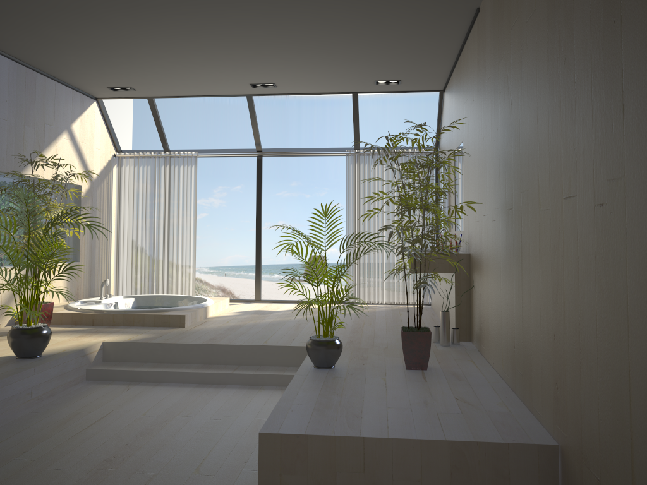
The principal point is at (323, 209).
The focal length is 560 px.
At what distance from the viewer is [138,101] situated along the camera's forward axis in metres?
16.7

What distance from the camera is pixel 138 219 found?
785 centimetres

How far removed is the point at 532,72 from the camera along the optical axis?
292 cm

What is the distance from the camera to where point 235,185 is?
17.9 metres

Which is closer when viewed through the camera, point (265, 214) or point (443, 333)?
point (443, 333)

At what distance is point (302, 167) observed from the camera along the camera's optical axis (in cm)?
1816

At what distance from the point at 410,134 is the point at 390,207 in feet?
34.8

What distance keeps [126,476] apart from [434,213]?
8.09 feet

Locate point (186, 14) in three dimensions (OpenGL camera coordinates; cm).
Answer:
(-114, 161, -465)

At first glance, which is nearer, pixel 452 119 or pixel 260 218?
pixel 452 119

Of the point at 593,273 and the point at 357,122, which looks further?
the point at 357,122

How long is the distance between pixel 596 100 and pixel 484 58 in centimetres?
236

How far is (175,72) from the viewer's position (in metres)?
6.27

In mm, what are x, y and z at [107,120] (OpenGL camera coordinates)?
(-2971, 1221, -7701)

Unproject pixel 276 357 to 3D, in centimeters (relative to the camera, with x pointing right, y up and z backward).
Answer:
(-39, -124, -469)

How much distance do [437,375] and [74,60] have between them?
481cm

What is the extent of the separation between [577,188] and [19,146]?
5.59 meters

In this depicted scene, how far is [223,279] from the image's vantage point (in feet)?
57.8

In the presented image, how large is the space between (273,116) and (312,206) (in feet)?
10.4

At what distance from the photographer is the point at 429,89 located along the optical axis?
695 centimetres

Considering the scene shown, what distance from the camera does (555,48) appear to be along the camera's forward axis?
254cm

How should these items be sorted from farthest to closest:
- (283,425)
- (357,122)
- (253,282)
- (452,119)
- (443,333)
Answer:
(253,282), (357,122), (452,119), (443,333), (283,425)

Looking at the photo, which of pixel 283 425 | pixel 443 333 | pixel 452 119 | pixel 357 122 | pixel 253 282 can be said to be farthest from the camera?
pixel 253 282
